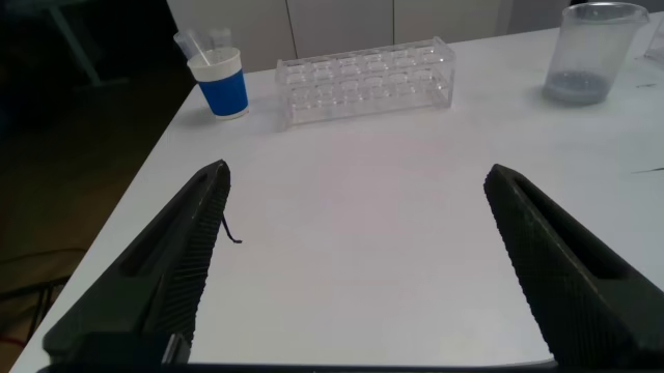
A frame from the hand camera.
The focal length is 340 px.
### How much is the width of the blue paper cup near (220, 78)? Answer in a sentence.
The blue paper cup near (220, 78) is approximately 2.5 inches in width.

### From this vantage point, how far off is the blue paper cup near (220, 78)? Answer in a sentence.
The camera is separated from the blue paper cup near (220, 78) by 18.9 inches.

